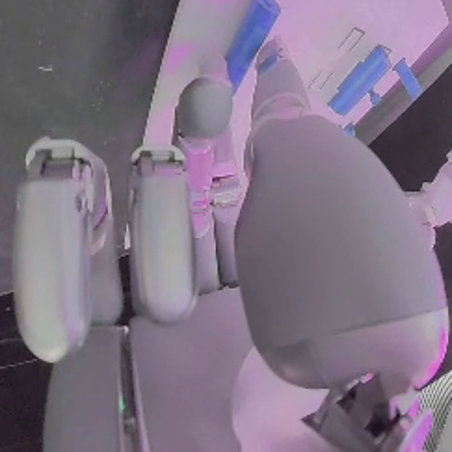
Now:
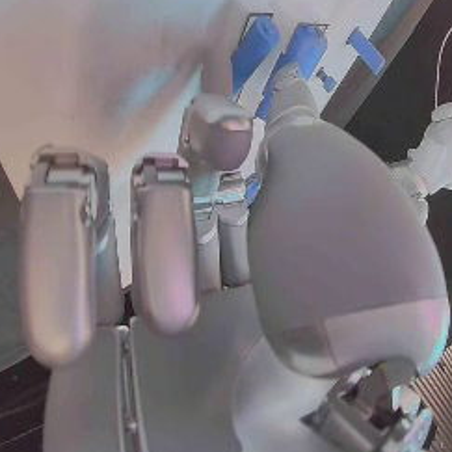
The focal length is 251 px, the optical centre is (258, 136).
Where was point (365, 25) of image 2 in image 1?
[408, 58]
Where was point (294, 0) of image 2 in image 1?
[372, 25]
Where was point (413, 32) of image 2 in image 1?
[440, 77]
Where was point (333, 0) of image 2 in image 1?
[394, 32]
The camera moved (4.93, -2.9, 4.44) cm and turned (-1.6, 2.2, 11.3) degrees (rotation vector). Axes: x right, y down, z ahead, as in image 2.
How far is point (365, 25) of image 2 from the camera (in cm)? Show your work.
In image 1: (408, 58)
Lens distortion: too large to triangulate
Depth: about 26.8 cm
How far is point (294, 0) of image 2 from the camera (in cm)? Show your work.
In image 1: (372, 25)
Lens distortion: too large to triangulate
Depth: about 15.0 cm
